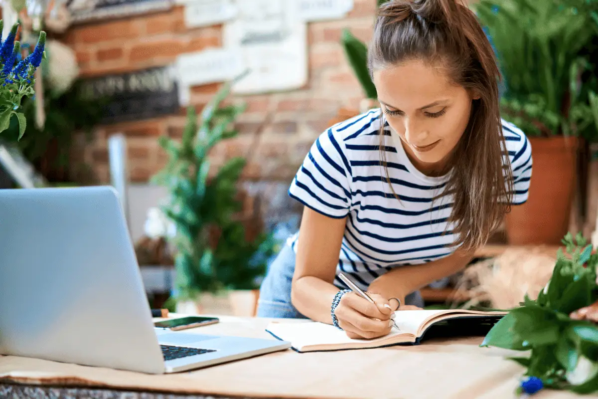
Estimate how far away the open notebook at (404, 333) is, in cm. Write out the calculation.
Opposite edges: (271, 335), (506, 314)
Physical span across the view ≈ 31.9 cm
Span in pixels = √((506 - 271)² + (335 - 314)²) = 236 px
Focal length ≈ 630 px
Distance = focal length · physical span / span in pixels = 630 · 31.9 / 236 = 85.2 cm
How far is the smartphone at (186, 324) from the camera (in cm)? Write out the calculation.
Opposite edges: (156, 327), (217, 317)
Physical span across the view ≈ 9.9 cm
Span in pixels = √((217 - 156)² + (327 - 317)²) = 62 px
Distance = focal length · physical span / span in pixels = 630 · 9.9 / 62 = 100.6 cm
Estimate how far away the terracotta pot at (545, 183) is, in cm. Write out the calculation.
Opposite edges: (553, 136), (532, 245)
Physical span across the view ≈ 31.2 cm
Span in pixels = √((553 - 532)² + (245 - 136)²) = 111 px
Distance = focal length · physical span / span in pixels = 630 · 31.2 / 111 = 177.1 cm
